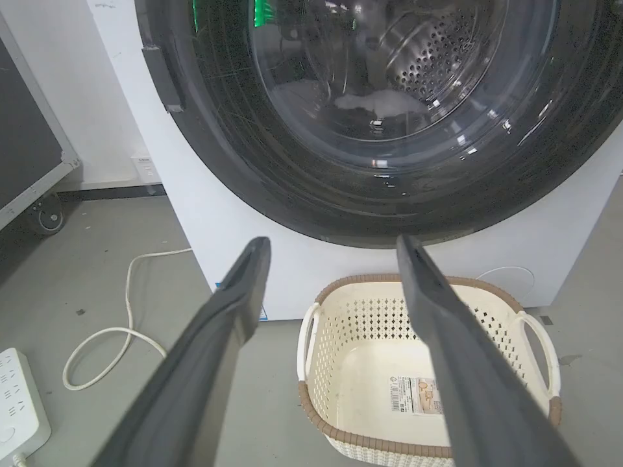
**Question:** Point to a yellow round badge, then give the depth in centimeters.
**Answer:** Not visible.

